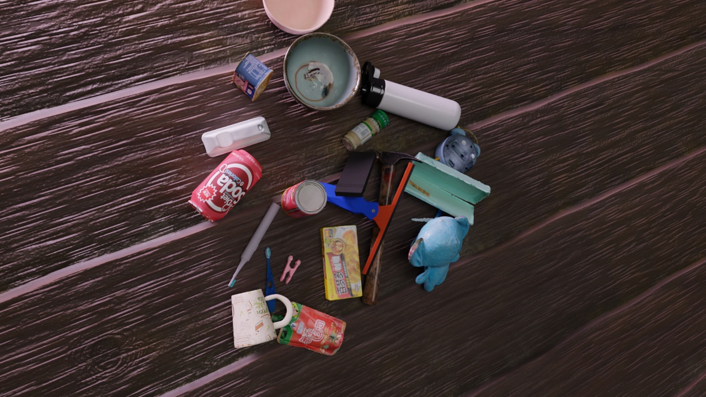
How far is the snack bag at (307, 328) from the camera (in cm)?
103.1
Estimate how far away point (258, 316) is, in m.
0.941
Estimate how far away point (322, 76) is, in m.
0.999
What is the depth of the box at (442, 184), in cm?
111.8
